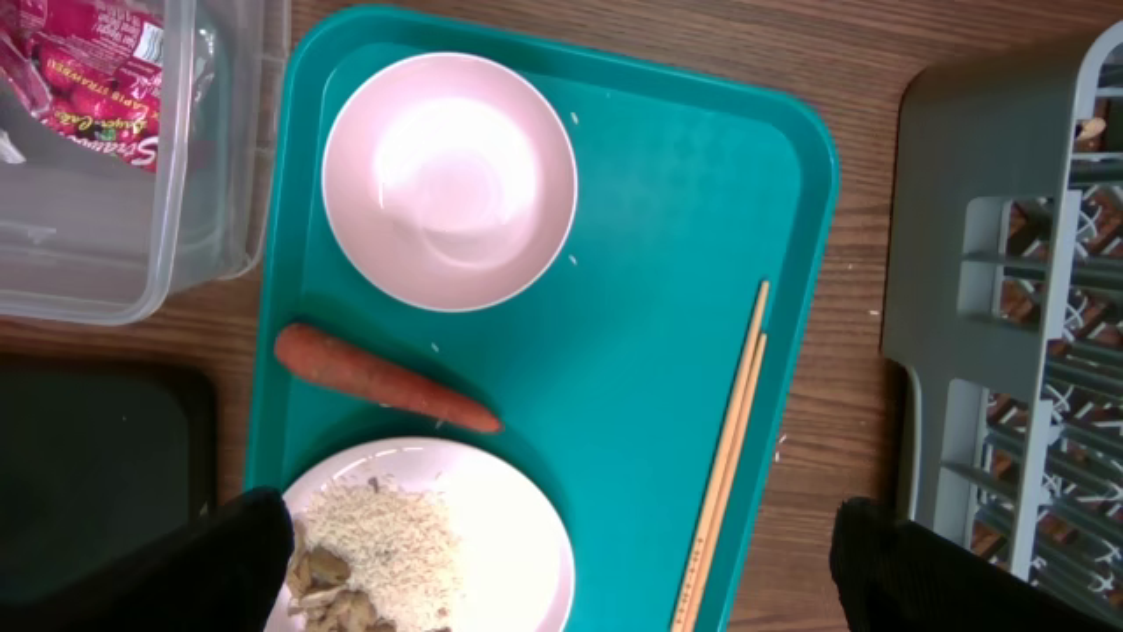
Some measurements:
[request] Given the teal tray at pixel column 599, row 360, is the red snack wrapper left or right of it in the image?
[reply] left
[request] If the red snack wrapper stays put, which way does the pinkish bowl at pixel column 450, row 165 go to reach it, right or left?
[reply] left
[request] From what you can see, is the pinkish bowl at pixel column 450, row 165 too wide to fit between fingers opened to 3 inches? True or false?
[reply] true
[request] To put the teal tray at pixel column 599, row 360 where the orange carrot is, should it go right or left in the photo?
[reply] left
